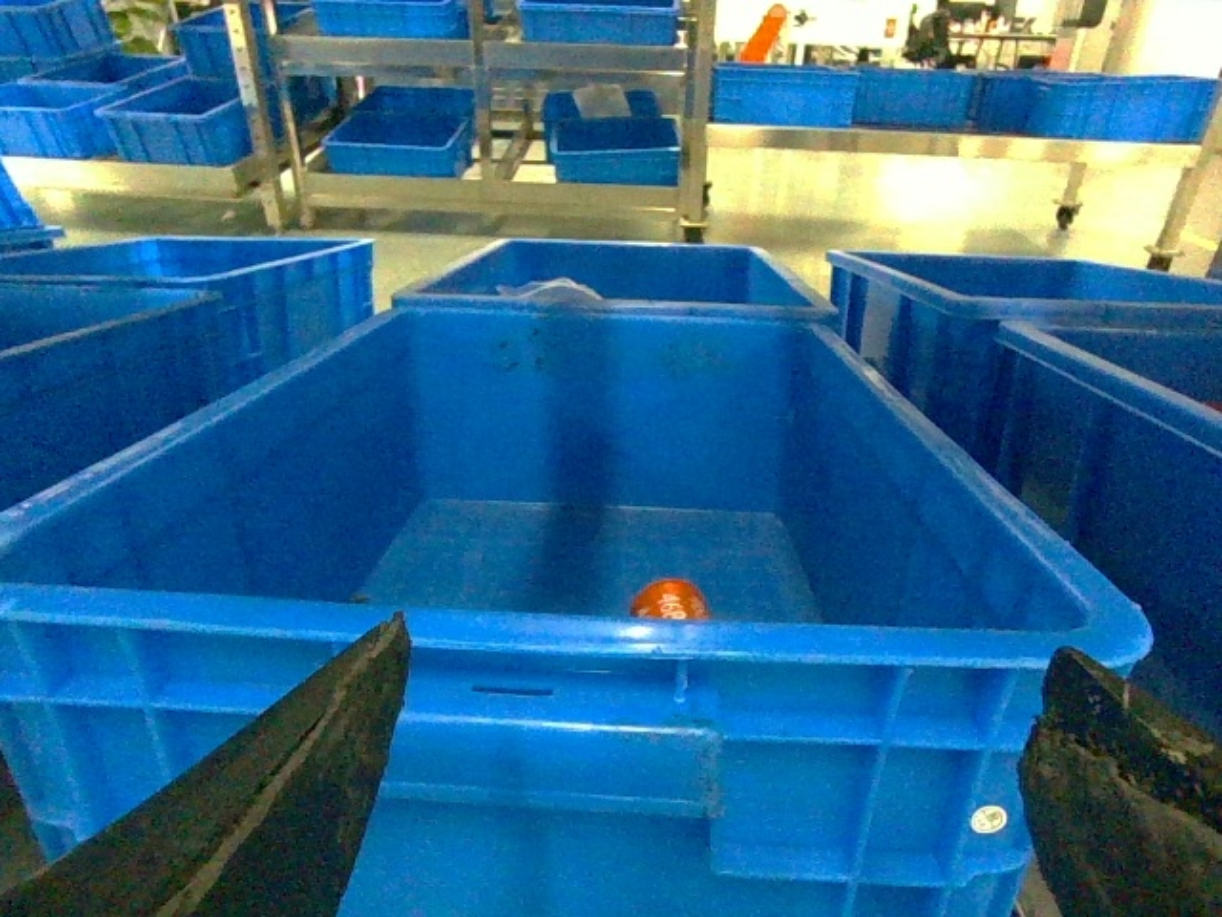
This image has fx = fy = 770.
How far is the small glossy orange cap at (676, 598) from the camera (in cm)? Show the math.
Real span ≈ 4.1 cm
Edges: (634, 598), (707, 598)
Span in the image = 707 − 634 = 73 px
Depth = focal length × real span ÷ span in the image = 770 × 4.1 ÷ 73 = 43.2 cm
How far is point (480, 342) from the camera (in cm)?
57.4
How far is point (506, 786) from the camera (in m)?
0.196
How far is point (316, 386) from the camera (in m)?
0.416
